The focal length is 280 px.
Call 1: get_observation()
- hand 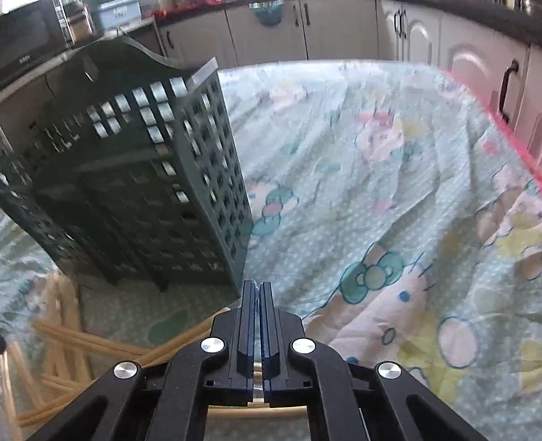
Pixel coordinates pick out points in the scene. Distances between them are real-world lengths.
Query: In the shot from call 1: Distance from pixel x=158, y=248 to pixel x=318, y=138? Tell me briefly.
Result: It's about 19.5 centimetres.
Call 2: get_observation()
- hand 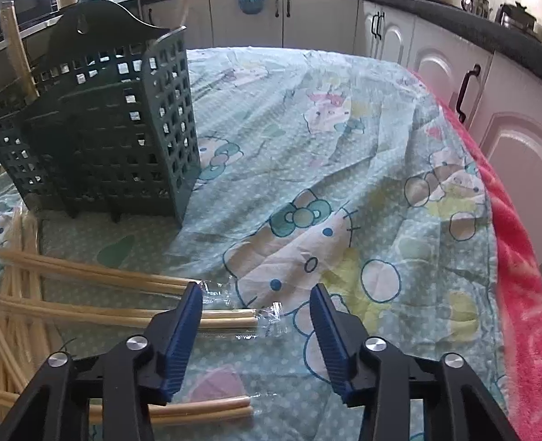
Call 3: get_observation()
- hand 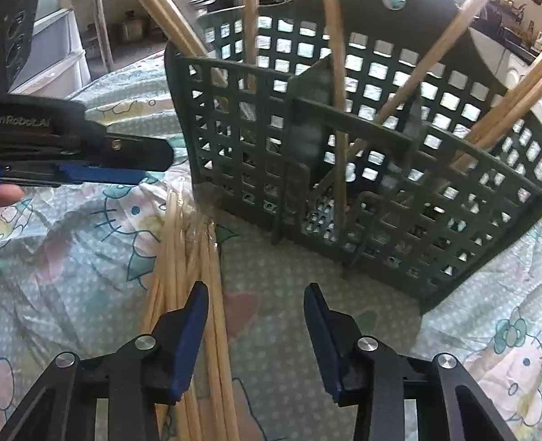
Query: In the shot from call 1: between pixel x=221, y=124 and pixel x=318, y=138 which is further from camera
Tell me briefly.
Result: Pixel x=318, y=138 is the farther one.
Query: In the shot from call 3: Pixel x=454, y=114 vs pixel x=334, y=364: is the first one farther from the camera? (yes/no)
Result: yes
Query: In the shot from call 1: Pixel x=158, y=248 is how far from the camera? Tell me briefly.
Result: About 14.9 centimetres.
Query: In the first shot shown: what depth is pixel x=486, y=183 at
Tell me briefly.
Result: It's 18.8 centimetres away.
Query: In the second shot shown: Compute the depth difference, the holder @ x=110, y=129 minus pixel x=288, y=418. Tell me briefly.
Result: My estimate is 2.6 centimetres.
